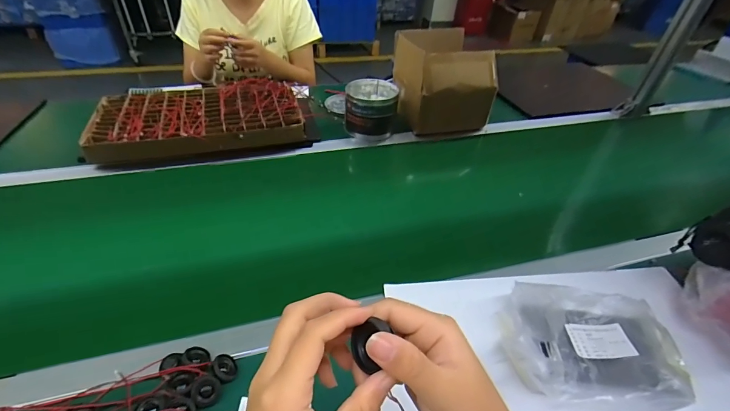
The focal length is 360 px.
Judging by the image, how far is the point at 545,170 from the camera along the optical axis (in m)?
1.32

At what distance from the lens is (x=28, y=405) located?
373mm

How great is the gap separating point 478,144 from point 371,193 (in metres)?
0.32

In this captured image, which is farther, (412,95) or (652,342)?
(412,95)

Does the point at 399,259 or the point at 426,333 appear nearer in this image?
the point at 426,333

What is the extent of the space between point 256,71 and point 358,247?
2.118 feet

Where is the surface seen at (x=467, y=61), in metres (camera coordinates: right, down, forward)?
(0.237, -0.331, 0.840)

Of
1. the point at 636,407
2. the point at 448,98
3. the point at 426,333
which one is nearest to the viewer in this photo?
the point at 426,333

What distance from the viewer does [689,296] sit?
0.53m

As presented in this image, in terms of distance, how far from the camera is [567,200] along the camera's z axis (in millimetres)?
1339

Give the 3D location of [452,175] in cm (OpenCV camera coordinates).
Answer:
(25.2, -8.5, 104.5)

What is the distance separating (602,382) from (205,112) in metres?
0.86

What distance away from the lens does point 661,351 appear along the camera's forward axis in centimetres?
43.6

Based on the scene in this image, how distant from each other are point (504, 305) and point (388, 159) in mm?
536

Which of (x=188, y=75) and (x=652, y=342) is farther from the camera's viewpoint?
(x=188, y=75)

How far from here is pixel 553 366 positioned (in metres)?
0.41

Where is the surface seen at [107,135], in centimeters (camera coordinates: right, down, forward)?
(-52.1, -14.2, 71.1)

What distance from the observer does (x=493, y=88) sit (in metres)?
0.85

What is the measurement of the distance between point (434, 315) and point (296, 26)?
3.683 ft

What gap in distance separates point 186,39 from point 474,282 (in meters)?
1.12

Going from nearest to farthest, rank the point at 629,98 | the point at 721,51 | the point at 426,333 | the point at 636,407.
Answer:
the point at 426,333, the point at 636,407, the point at 629,98, the point at 721,51

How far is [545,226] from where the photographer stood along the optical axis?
1.44 m

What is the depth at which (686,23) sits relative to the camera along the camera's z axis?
2.874 ft
